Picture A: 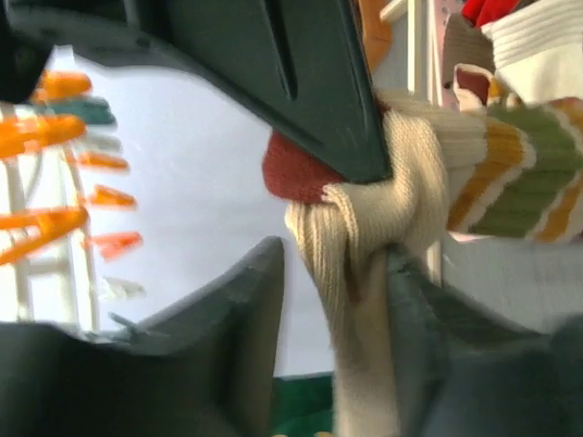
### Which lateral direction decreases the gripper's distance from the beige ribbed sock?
right

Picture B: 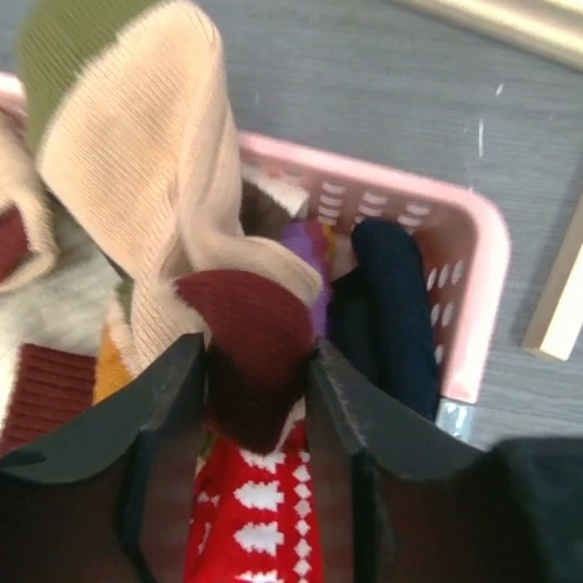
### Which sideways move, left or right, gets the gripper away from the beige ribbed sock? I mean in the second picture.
right

